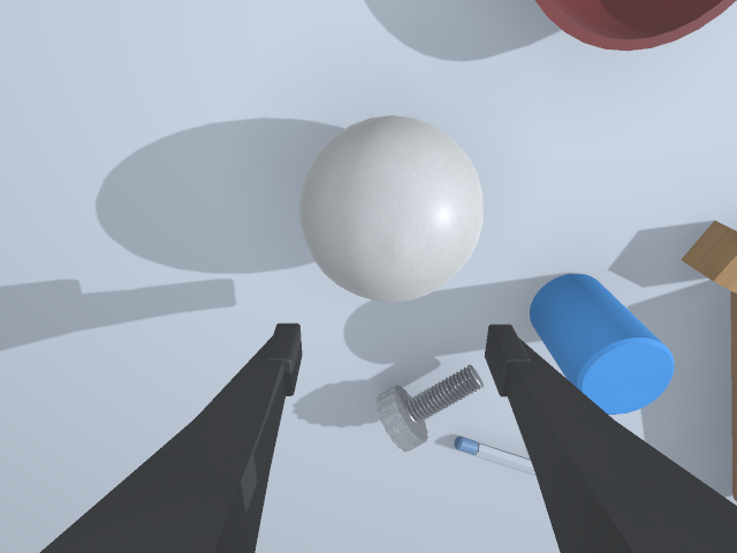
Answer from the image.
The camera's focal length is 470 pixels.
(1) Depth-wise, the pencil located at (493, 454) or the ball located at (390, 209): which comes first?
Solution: Looking at the pencil located at (493, 454) and the ball located at (390, 209), what sits nearer the lens is the ball.
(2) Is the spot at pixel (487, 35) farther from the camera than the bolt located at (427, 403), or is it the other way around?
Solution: Of the pair the spot at pixel (487, 35) and the bolt located at (427, 403), the one farther out is the bolt located at (427, 403).
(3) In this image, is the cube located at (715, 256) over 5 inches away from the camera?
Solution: yep
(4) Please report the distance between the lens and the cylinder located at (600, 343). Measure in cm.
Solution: In camera coordinates, the cylinder located at (600, 343) has a depth of 16.2 centimeters.
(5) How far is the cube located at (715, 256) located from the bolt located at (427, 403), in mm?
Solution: The segment joining the cube located at (715, 256) and the bolt located at (427, 403) has a length of 133 millimeters.
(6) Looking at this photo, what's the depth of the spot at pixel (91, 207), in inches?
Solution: The spot at pixel (91, 207) appears at a camera distance of 7.2 inches.
